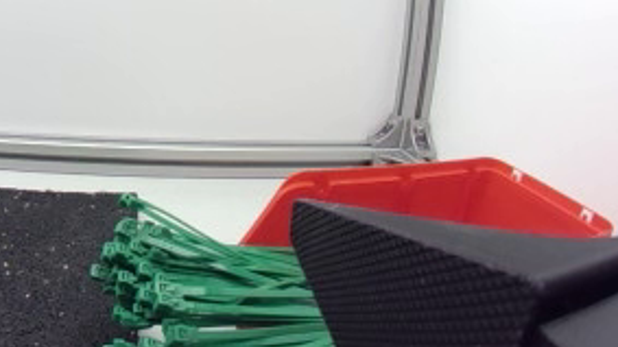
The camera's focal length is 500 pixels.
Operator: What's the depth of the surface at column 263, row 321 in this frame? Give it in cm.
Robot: 25.5 cm.
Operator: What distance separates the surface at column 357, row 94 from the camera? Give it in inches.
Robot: 27.2 in.
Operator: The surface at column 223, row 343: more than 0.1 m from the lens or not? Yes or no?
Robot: Yes.
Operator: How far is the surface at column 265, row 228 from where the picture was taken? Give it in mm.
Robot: 329 mm.
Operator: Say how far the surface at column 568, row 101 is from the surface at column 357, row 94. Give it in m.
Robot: 0.319 m.
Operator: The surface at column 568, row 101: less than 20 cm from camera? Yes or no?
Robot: No.
